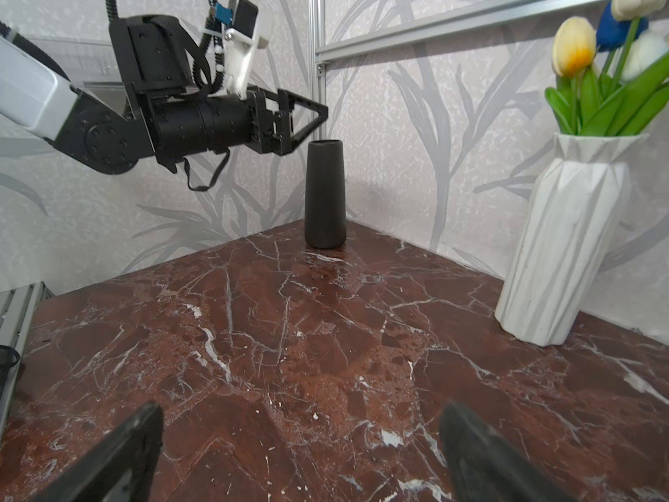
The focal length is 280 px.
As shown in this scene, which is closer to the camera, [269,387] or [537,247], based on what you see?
[269,387]

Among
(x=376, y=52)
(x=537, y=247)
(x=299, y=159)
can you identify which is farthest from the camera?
(x=299, y=159)

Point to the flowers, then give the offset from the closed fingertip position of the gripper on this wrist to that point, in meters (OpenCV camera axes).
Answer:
(619, 65), offset (0.274, -0.212, 0.208)

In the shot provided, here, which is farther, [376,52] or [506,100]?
[376,52]

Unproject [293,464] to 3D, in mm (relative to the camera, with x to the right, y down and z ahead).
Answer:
(-40, 190, 264)

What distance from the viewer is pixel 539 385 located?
356 millimetres

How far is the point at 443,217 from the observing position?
64.9 centimetres

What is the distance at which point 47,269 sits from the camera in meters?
0.521

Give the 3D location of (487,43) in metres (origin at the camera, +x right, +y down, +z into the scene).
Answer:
(0.249, -0.321, 0.508)

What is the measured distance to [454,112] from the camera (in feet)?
1.887

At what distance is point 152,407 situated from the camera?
0.268 ft

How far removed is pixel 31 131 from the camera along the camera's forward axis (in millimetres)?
222

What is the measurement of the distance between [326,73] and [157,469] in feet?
2.789

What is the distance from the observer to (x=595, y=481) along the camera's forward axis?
0.273 meters

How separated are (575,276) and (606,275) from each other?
0.178 metres

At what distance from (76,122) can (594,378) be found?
61.3cm

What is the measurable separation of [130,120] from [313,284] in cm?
36.2

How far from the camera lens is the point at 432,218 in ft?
2.193
